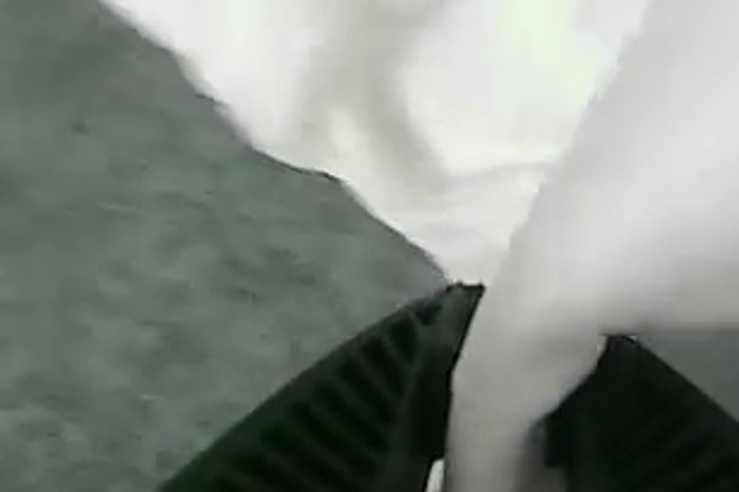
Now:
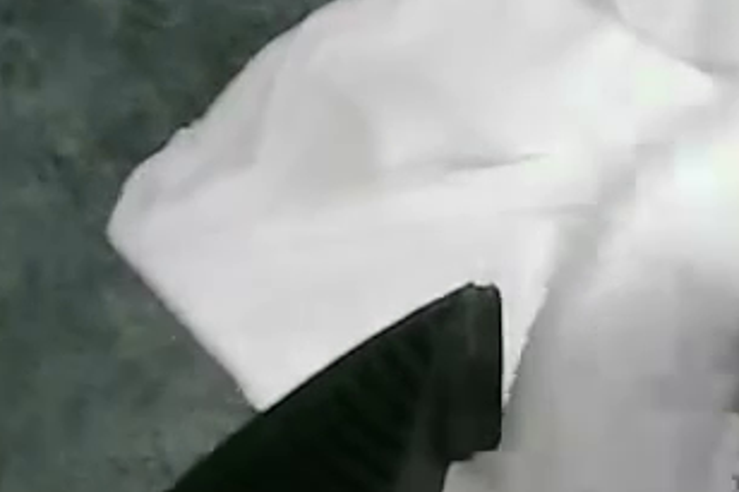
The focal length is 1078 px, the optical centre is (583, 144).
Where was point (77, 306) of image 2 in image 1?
out of view
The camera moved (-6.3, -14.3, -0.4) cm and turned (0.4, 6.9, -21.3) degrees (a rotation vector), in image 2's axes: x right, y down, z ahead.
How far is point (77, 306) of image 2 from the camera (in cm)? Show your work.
Same point in image 1: out of view, so can't triangulate
Estimated depth ≈ 17.0 cm
